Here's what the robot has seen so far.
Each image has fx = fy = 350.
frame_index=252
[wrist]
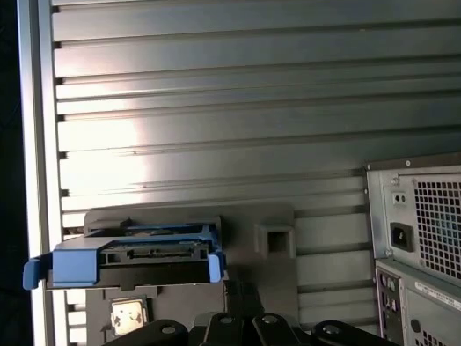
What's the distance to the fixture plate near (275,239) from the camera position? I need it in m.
0.356 metres

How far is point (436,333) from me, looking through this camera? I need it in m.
0.277 metres

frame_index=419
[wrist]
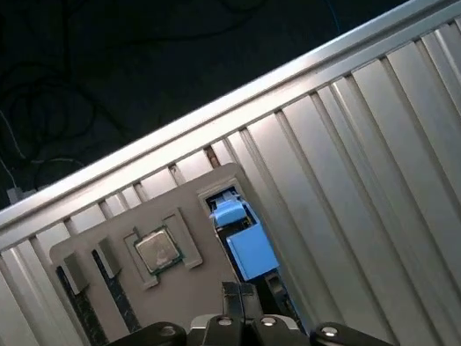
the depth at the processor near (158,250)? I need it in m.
0.329 metres

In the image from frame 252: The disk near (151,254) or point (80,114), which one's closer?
The disk near (151,254)

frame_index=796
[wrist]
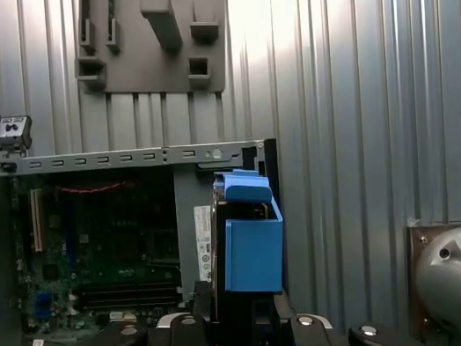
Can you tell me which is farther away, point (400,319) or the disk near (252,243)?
Point (400,319)

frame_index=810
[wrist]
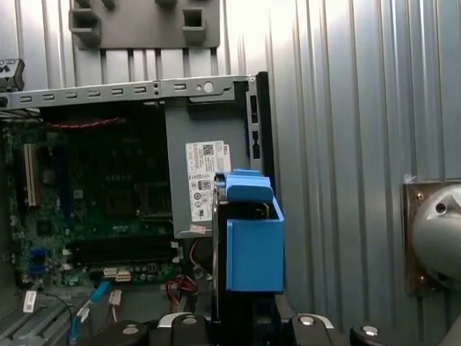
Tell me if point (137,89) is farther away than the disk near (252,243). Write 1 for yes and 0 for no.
1

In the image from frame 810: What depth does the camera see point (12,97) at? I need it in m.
0.318 metres

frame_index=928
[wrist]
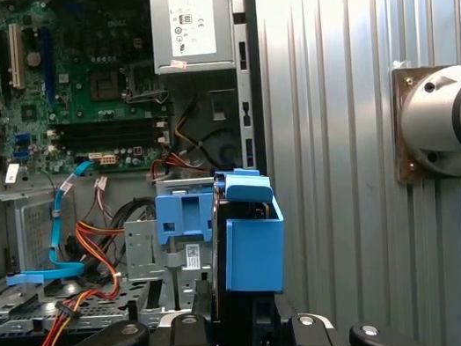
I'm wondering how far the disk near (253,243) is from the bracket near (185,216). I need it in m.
0.224 metres

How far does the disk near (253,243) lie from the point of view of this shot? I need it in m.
0.116 metres

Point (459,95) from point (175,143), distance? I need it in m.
0.350 metres

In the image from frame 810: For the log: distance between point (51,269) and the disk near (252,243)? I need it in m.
0.463 metres

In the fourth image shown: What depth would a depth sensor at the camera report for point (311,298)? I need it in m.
0.516 metres

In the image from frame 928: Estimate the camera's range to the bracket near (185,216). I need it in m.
0.334 metres

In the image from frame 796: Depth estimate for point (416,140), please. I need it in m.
0.510 metres

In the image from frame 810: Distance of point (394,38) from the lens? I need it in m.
0.500 metres

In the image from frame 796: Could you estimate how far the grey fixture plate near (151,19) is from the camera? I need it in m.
0.370 metres

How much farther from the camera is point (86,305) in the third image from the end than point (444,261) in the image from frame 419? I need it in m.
0.122 metres

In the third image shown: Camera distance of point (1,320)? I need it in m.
0.446 metres

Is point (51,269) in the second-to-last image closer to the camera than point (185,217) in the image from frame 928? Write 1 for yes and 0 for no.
0

